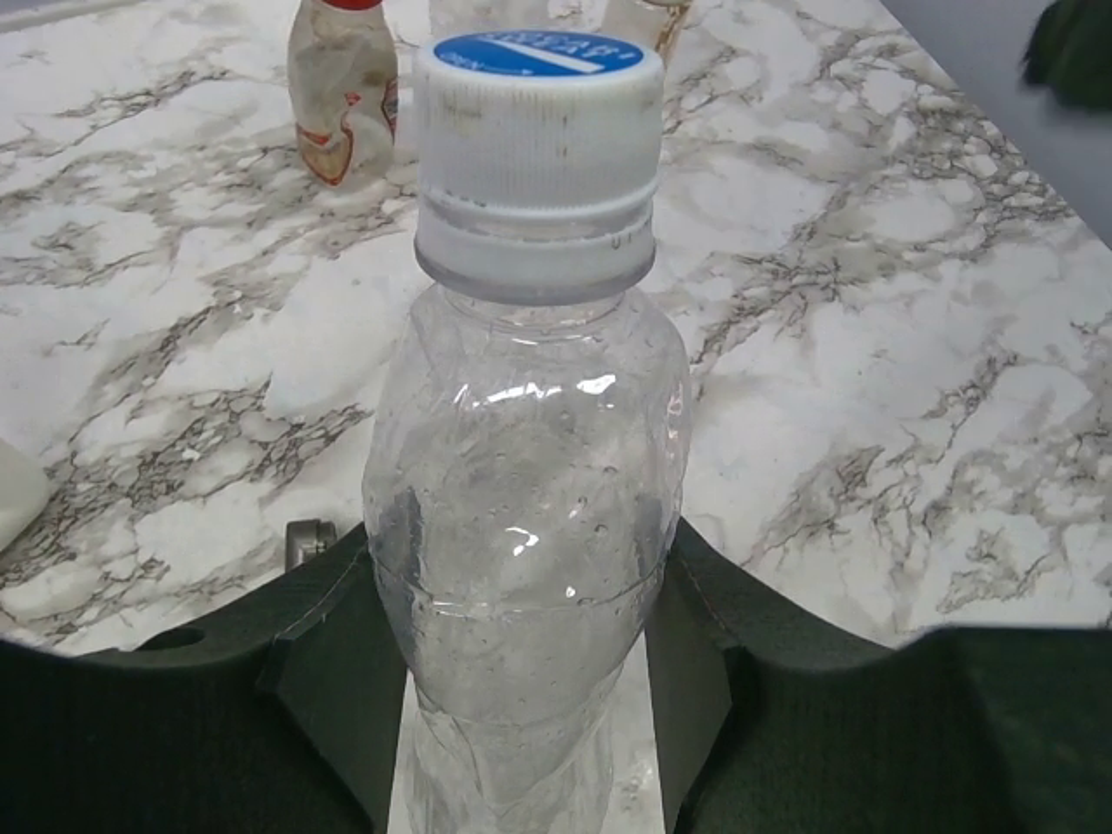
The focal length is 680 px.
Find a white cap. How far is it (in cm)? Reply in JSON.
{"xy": [542, 122], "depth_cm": 7.0}
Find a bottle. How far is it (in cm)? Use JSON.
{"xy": [341, 65], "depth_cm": 34.5}
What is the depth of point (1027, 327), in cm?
48.5
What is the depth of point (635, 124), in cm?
7.4
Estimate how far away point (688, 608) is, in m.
0.088
